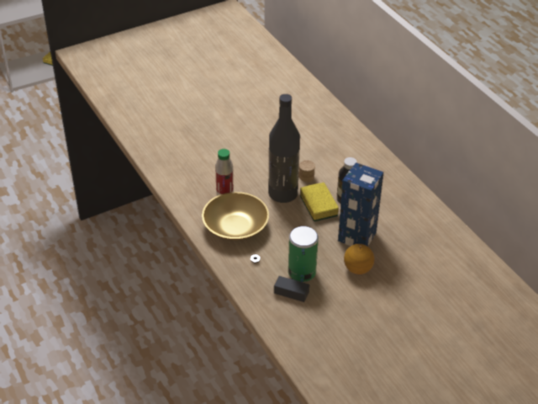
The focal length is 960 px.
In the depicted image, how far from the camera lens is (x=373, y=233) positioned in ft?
7.64

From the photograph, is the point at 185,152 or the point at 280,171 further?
the point at 185,152

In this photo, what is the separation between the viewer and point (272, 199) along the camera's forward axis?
2.43m

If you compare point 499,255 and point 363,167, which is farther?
point 499,255

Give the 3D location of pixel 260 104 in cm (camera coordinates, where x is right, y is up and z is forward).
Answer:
(-2.5, 27.4, 272.0)

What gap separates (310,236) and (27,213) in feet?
5.13

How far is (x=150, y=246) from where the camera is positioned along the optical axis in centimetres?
329.8

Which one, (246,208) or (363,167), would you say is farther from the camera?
(246,208)

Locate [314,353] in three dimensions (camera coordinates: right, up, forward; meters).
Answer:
(0.099, -0.326, 2.083)

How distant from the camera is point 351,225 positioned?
89.47 inches

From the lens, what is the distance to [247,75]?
9.260ft

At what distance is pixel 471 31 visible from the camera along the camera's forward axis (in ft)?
14.06

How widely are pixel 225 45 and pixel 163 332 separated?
90.8 cm

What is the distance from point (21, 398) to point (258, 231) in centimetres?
102.0

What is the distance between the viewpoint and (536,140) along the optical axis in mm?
2222

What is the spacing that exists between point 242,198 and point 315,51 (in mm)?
810

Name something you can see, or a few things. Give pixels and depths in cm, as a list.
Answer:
- bowl [235, 215]: 238.5 cm

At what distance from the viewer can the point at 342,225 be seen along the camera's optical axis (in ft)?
7.50
